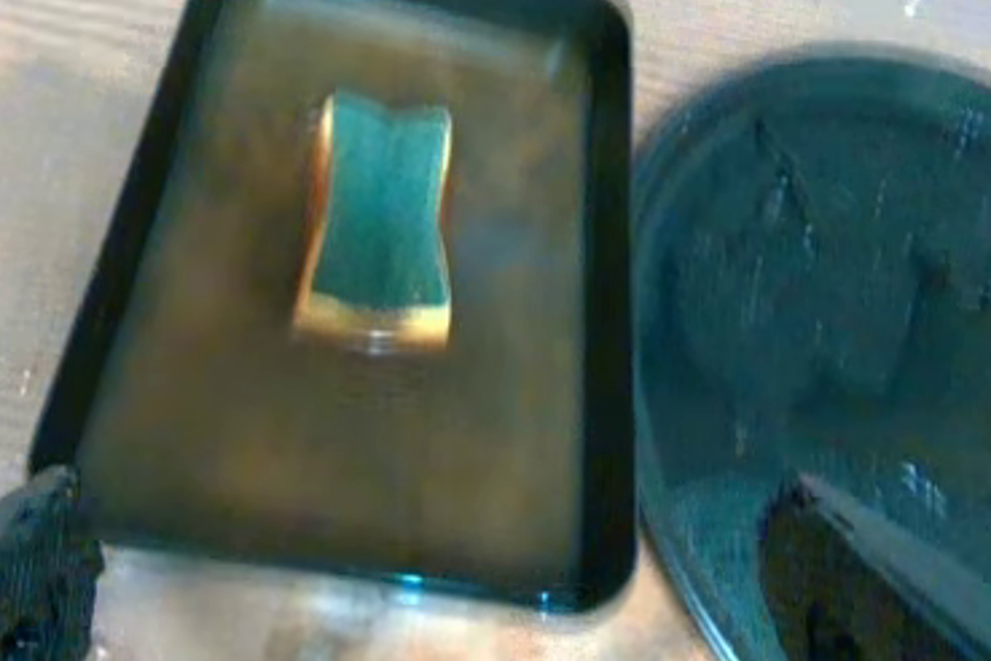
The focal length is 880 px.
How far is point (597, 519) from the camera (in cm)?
30.4
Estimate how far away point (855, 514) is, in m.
0.081
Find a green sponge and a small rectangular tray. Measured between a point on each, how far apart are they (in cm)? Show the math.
Green sponge: pixel (374, 304), depth ≈ 30.5 cm
Small rectangular tray: pixel (420, 471), depth ≈ 30.7 cm
Gap in the image plane ≈ 6.1 cm
Depth gap = 30.7 − 30.5 = 0.2 cm
Total distance = √(gap in the image plane² + depth gap²) = √(6.1² + 0.2²) = 6.1 cm
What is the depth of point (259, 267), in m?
0.332
